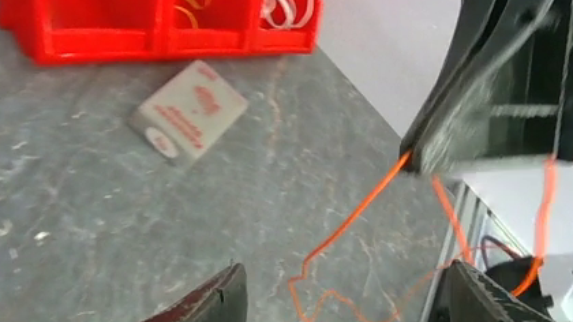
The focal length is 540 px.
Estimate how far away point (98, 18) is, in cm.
51.2
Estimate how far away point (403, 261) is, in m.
0.68
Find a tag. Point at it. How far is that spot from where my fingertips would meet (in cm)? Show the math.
Where the fingertips would meet: pixel (345, 274), depth: about 14.9 cm
Tag: pixel (191, 111), depth: about 50.8 cm
Ahead = object depth - fingertip depth = 50.8 - 14.9 = 35.9 cm
Right of the fingertips: about -15.2 cm
Down from the fingertips: about -10.8 cm
Straight-line distance = sqrt(ahead^2 + right^2 + down^2) = sqrt(35.9^2 + (-15.2)^2 + (-10.8)^2) = 40.5 cm
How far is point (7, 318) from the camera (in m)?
0.35
